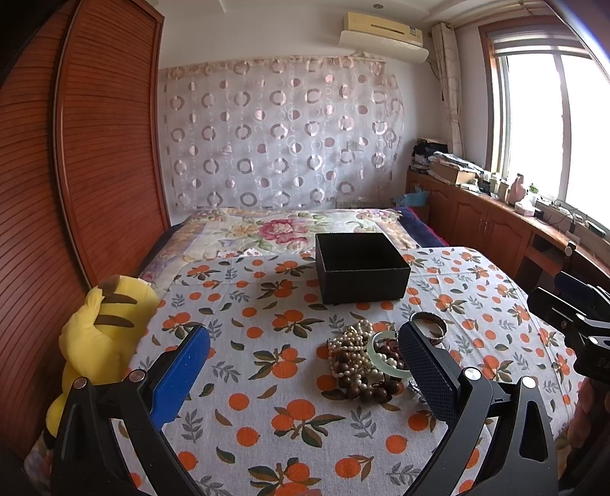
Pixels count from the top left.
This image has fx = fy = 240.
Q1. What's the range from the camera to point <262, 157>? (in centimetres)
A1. It's roughly 196.7 cm from the lens.

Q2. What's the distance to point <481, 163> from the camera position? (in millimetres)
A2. The camera is 1516 mm from point <481, 163>.

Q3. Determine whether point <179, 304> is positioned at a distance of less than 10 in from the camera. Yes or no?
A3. no

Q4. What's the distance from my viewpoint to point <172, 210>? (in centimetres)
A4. Around 206.4 cm.

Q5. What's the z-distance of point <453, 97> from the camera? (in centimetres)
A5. It's about 145.2 cm away.

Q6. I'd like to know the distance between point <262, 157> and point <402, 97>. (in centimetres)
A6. They're about 152.2 cm apart.

